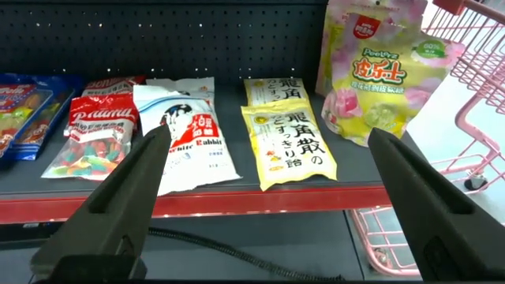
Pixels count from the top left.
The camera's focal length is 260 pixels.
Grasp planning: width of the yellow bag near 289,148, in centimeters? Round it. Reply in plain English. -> Measured across, the yellow bag near 289,148 comes to 11 centimeters.
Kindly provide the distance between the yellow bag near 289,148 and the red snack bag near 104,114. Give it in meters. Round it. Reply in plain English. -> The distance separating the yellow bag near 289,148 and the red snack bag near 104,114 is roughly 0.30 meters.
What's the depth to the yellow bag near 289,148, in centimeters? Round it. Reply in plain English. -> The camera sees the yellow bag near 289,148 at a depth of 40 centimeters.
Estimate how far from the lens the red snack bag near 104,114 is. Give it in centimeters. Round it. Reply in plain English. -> The red snack bag near 104,114 has a depth from the camera of 42 centimeters.
